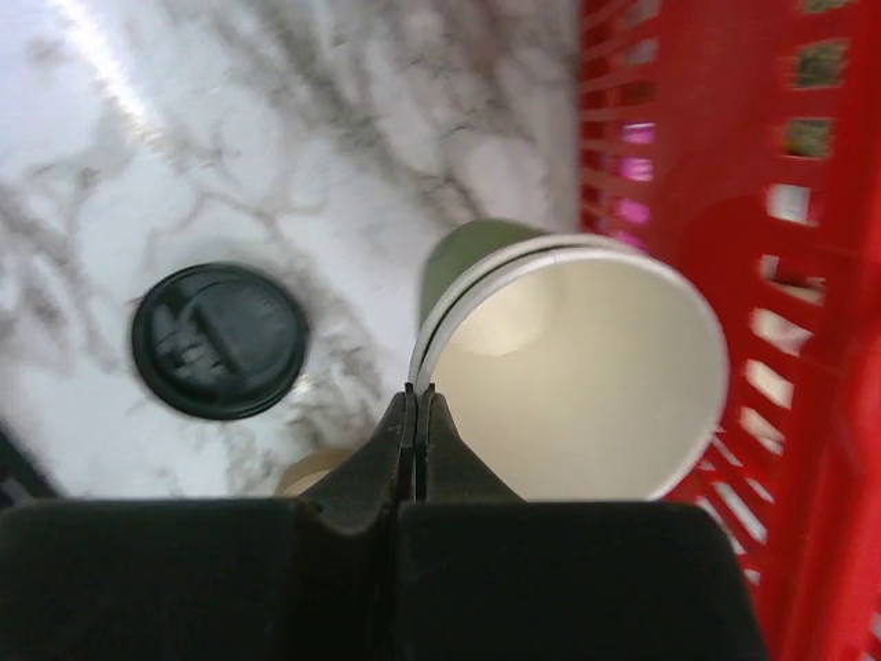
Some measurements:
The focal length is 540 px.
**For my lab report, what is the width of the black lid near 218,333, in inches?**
Something like 3.5 inches.

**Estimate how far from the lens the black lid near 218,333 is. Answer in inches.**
12.0 inches.

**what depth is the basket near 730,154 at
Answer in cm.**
It's about 15.7 centimeters away.

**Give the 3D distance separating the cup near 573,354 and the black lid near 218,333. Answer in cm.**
~20.3 centimeters

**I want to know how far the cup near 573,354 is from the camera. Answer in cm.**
Estimated at 20.8 centimeters.

